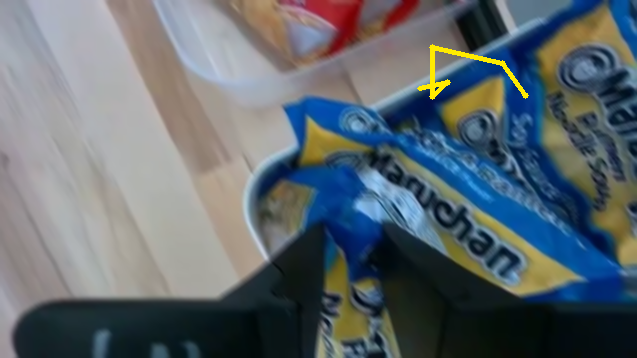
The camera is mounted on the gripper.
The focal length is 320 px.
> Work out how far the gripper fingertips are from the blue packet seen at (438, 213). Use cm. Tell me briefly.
4.4 cm in a straight line.
